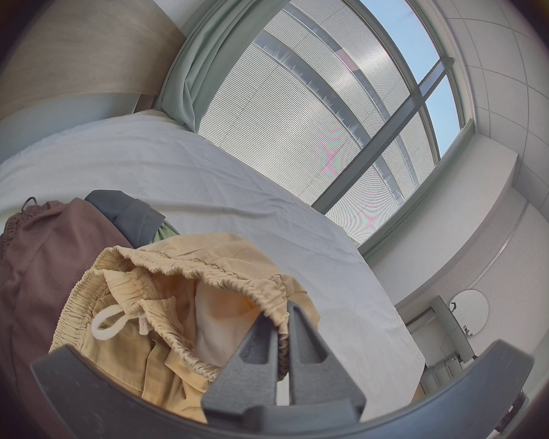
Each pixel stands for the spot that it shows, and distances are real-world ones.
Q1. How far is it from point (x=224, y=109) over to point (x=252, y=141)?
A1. approx. 0.296 meters

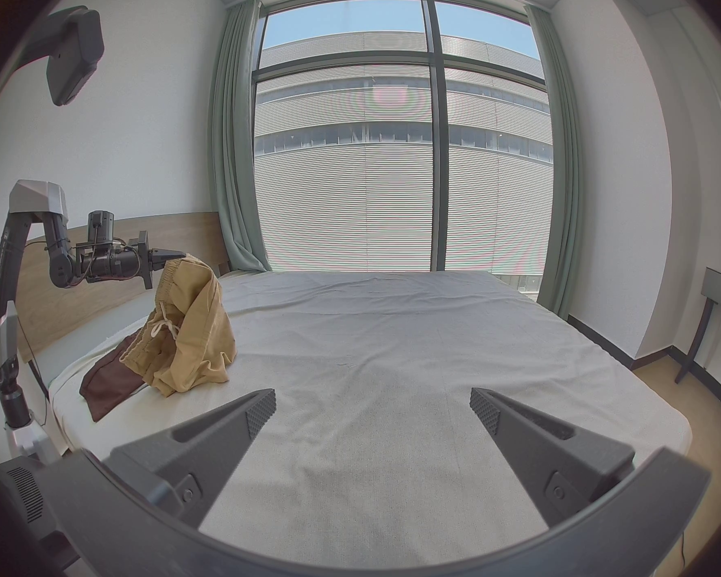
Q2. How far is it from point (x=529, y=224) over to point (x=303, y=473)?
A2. approx. 1.857 meters

